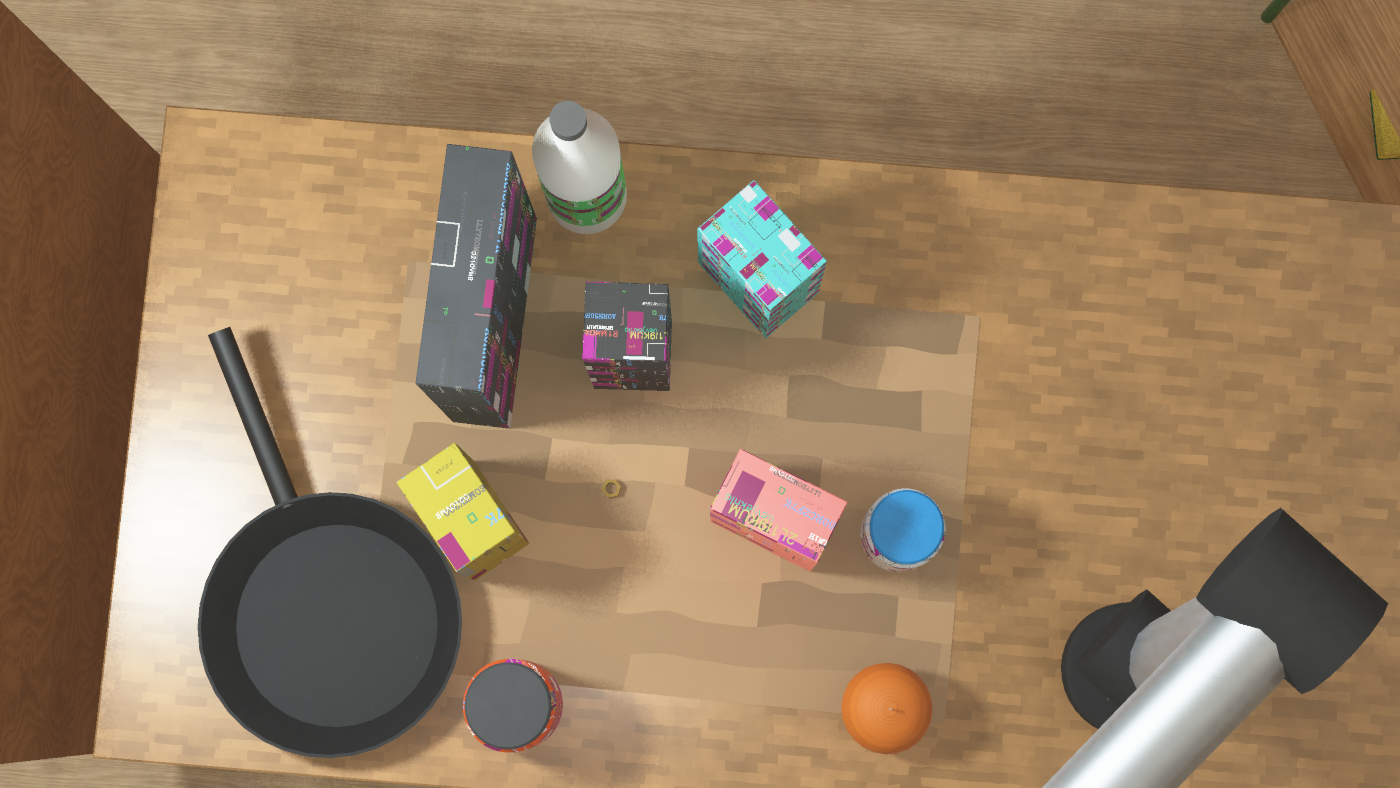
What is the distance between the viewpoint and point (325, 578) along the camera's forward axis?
217.5 cm

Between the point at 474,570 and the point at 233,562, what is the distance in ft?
0.77

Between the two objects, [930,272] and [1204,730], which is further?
[930,272]

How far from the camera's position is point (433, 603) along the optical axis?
217.2 centimetres

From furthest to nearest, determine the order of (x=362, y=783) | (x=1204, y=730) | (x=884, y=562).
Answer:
1. (x=362, y=783)
2. (x=884, y=562)
3. (x=1204, y=730)

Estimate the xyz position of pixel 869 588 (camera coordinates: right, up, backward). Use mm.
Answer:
(157, -180, -2176)

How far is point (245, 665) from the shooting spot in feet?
7.11

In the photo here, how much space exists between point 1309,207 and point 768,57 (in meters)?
0.95

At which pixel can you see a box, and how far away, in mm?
(462, 512), 2018 mm

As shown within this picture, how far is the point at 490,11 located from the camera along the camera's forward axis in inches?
118.32

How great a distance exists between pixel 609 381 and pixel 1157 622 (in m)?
0.54

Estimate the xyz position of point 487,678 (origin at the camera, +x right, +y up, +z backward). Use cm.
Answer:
(-18.5, -24.7, -204.4)

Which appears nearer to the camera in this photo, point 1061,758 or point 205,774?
point 1061,758

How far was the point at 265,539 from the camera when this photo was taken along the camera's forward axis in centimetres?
216.5

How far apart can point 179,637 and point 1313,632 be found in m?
1.04

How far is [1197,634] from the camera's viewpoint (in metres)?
1.73

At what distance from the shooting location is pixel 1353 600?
1692 millimetres

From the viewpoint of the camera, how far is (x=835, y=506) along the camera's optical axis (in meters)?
2.02
